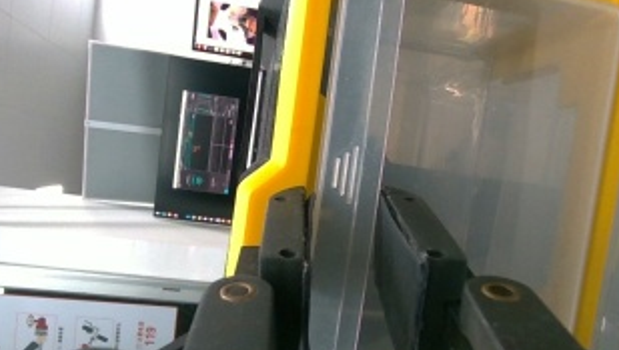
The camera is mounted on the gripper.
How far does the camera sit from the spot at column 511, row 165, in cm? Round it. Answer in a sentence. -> From the viewpoint of this photo, the spot at column 511, row 165 is 11 centimeters away.
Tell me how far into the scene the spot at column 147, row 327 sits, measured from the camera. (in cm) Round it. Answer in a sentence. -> The camera is separated from the spot at column 147, row 327 by 121 centimeters.
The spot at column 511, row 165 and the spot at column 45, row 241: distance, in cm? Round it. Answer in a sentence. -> A straight line from the spot at column 511, row 165 to the spot at column 45, row 241 would be 133 centimeters long.
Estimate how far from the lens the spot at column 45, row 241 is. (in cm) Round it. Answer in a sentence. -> In this image, the depth of the spot at column 45, row 241 is roughly 117 centimeters.
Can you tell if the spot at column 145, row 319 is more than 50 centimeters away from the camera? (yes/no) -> yes
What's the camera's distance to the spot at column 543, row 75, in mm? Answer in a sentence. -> Seen from the camera, the spot at column 543, row 75 lies at a depth of 113 millimeters.
